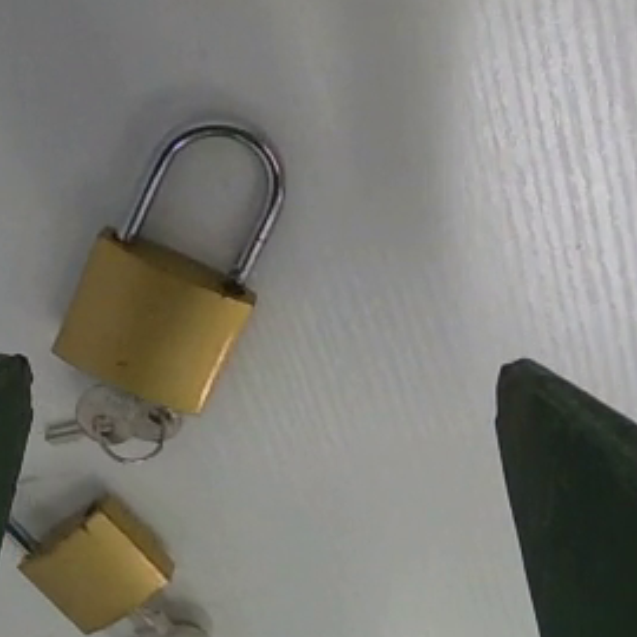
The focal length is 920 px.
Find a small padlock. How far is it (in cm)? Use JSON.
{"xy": [152, 324], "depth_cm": 19.9}
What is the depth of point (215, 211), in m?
0.20
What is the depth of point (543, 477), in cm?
12.0
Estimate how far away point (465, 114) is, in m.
0.19
